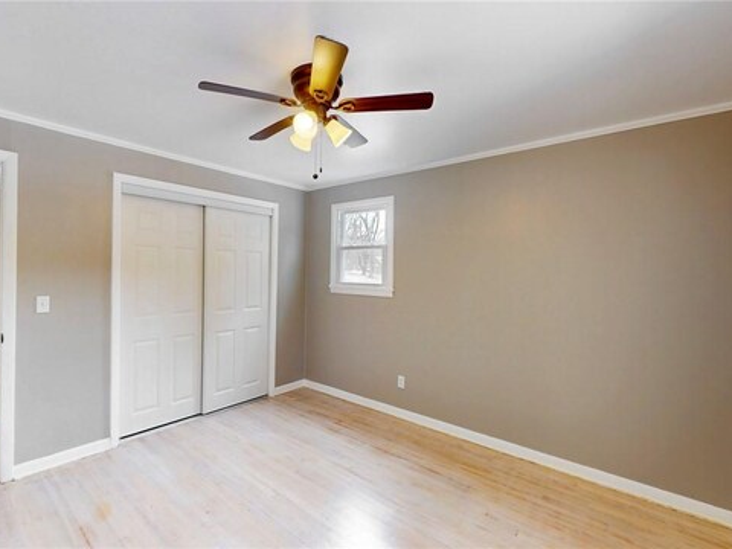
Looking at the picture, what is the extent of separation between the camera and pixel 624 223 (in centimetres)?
276

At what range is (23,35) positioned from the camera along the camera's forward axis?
58.9 inches

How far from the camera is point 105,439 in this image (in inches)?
108

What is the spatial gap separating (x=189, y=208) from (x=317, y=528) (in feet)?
9.03

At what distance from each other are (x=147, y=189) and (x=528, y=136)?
2992mm

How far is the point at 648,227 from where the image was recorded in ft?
8.82

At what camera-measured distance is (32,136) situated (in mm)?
2338

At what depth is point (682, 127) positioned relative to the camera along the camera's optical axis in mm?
2586

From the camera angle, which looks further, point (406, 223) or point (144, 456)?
point (406, 223)

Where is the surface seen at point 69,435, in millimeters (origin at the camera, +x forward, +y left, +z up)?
(2542, 2153, -1166)

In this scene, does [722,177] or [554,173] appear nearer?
[722,177]

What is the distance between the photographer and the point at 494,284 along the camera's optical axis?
326cm

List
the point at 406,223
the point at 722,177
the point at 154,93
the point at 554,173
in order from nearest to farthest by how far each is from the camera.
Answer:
the point at 154,93, the point at 722,177, the point at 554,173, the point at 406,223

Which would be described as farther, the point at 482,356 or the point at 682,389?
the point at 482,356

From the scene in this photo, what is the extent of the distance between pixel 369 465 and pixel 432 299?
4.97 ft

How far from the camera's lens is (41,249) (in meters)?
2.39

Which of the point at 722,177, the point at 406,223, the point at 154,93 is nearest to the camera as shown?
the point at 154,93

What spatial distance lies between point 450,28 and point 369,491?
2.58 m

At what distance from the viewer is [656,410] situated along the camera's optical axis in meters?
2.66

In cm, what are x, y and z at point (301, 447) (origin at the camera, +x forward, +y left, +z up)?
(301, 53, -138)

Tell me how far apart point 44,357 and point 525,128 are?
3.66m

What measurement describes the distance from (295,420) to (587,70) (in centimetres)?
331

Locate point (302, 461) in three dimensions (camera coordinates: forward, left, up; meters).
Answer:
(2.80, 0.49, -1.38)
